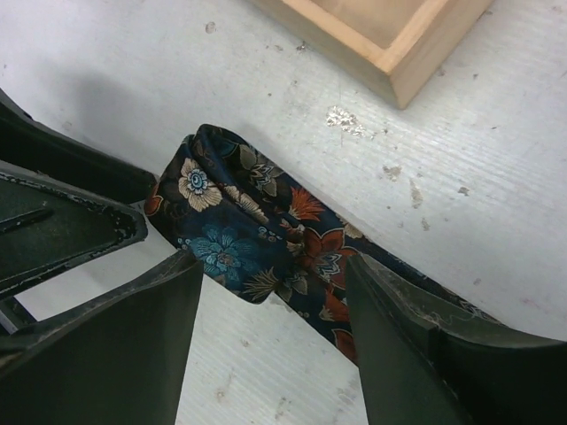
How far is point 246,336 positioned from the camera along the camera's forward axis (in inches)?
8.48

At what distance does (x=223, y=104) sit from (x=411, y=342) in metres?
0.179

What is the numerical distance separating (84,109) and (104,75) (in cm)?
2.8

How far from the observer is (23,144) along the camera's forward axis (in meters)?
0.207

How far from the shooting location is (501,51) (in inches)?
6.64

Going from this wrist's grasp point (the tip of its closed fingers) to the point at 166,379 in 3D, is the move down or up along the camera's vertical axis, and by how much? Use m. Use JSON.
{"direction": "down", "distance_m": 0.028}

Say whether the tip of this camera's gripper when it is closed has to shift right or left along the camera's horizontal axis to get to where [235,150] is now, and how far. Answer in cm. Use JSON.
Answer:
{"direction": "left", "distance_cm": 2.0}

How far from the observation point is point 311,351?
0.660ft

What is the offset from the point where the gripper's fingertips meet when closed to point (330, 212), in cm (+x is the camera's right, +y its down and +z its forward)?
(2.8, -1.8, 4.4)

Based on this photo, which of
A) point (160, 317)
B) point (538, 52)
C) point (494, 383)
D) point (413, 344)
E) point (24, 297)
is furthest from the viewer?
point (24, 297)

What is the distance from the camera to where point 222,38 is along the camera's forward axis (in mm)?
221

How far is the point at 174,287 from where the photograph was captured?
11.2 centimetres

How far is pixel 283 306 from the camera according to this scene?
0.680ft

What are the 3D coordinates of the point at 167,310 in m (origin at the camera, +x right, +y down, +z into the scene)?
(-0.032, 0.027, 0.105)

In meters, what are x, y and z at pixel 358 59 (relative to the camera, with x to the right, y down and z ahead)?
(0.029, -0.058, 0.147)

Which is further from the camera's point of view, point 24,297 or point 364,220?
point 24,297

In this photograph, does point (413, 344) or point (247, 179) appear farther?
point (247, 179)

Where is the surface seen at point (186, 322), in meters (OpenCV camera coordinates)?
(-0.032, 0.037, 0.127)

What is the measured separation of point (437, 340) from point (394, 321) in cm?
2.2

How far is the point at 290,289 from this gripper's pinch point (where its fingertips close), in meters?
0.052

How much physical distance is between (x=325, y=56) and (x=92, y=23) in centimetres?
17.4

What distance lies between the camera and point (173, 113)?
234mm

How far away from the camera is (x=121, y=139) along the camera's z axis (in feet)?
0.820

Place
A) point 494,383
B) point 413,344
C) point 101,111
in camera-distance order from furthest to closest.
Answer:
1. point 101,111
2. point 413,344
3. point 494,383

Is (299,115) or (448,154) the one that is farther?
(299,115)

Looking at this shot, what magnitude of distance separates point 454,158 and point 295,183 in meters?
0.076

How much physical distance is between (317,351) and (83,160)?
16.6 cm
